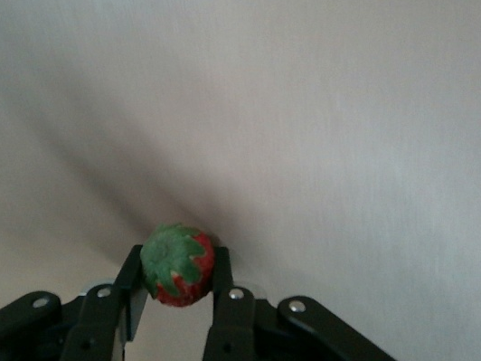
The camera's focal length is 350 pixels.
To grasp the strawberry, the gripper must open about 3 centimetres.
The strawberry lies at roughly 13 centimetres from the camera.
